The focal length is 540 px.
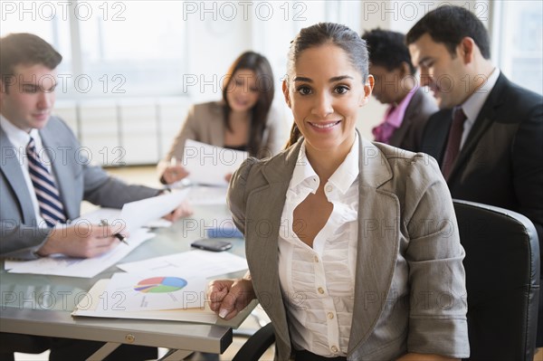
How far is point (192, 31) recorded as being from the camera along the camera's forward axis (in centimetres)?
662

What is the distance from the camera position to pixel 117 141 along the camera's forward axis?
6.69 meters

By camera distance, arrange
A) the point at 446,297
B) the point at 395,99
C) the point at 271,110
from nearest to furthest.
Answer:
the point at 446,297 < the point at 395,99 < the point at 271,110

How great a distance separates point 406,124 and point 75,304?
1.66 meters

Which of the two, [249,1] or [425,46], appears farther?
[249,1]

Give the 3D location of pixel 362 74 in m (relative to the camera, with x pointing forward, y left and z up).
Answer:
(1.30, -0.22, 0.25)

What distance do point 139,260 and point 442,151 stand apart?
1213 millimetres

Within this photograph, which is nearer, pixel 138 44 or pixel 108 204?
pixel 108 204

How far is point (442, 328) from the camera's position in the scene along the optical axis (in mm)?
1162

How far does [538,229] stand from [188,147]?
5.08 ft

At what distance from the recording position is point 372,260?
3.92 ft

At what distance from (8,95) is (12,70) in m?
0.09

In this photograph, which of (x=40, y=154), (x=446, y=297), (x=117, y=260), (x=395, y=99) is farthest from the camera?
(x=395, y=99)

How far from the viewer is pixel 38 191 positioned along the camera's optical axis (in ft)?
6.57

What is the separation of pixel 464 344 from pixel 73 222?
57.4 inches

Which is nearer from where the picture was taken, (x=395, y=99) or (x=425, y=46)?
(x=425, y=46)

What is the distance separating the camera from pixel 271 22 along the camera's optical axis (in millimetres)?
5727

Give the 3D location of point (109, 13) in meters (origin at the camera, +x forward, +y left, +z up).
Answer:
(6.13, 1.84, 1.90)

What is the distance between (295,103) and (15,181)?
1104 mm

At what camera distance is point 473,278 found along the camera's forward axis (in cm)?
136

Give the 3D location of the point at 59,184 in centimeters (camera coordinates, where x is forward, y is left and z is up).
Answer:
(210, 83, -1)

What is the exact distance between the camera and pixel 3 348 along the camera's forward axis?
153 centimetres

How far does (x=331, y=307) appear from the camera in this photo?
125 centimetres
